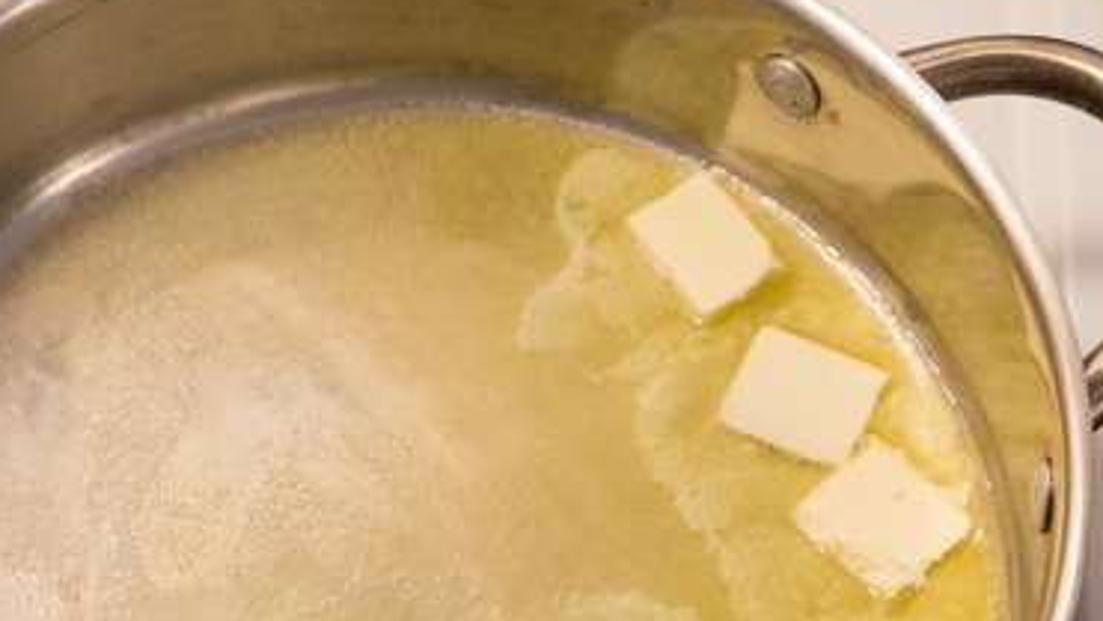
How about the butter pat at pixel (884, 518), does it exceed 0.7 in across? Return a boolean. Answer: true
Guess how far the pan interior at pixel (358, 571) is from the lens. Reply in plain English. Answer: That's 26.2 in.
What's the range from the camera to the butter pat at pixel (884, 518)? Reply in plain English. Answer: Its depth is about 26.4 in.
Quick check: how far is the butter pat at pixel (884, 518) from the pan interior at pixel (358, 571)? Reply in plain English. Answer: Looks like 4.6 in.
